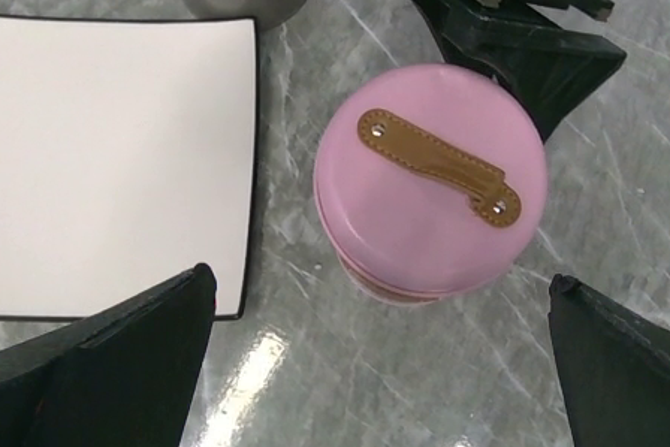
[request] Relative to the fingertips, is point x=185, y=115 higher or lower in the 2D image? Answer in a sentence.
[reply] In the 2D image, point x=185, y=115 appears higher than the fingertips.
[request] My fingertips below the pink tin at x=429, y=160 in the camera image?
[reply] Yes.
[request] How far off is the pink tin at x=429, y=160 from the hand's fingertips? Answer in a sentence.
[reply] The straight-line distance between the gripper tips and the pink tin at x=429, y=160 is 0.114 metres.
